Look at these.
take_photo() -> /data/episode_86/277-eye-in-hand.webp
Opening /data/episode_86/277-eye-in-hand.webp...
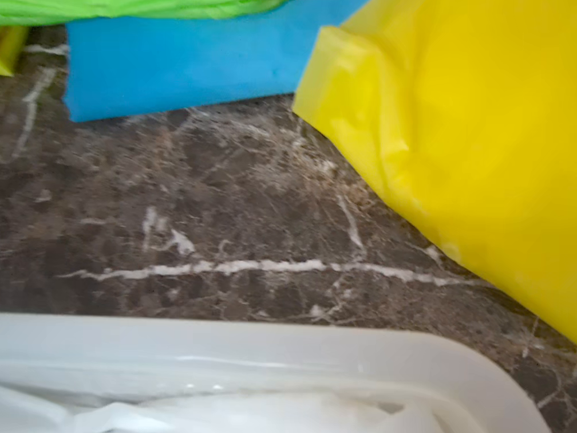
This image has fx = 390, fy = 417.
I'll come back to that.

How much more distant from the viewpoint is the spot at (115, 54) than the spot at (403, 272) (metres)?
0.086 m.
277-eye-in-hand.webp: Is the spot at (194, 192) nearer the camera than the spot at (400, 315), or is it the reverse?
The spot at (400, 315).
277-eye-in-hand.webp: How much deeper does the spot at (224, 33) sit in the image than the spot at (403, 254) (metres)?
0.058 m.
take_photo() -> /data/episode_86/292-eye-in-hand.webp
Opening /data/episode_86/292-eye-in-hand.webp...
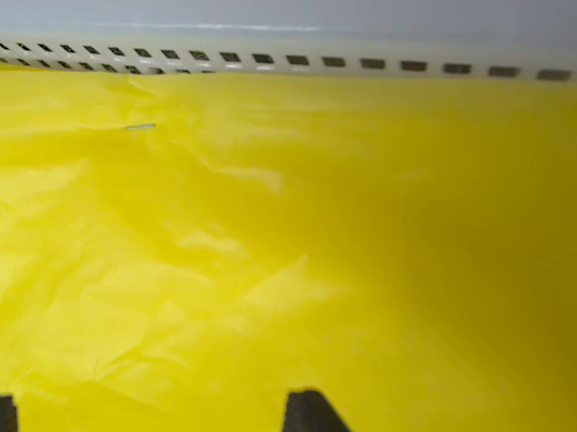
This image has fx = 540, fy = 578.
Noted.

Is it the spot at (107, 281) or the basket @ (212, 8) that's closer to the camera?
The basket @ (212, 8).
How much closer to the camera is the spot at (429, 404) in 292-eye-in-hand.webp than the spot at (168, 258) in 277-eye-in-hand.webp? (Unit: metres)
0.089 m.
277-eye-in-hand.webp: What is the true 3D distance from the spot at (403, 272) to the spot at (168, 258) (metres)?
0.144 m.
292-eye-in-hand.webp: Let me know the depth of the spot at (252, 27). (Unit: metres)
0.151 m.
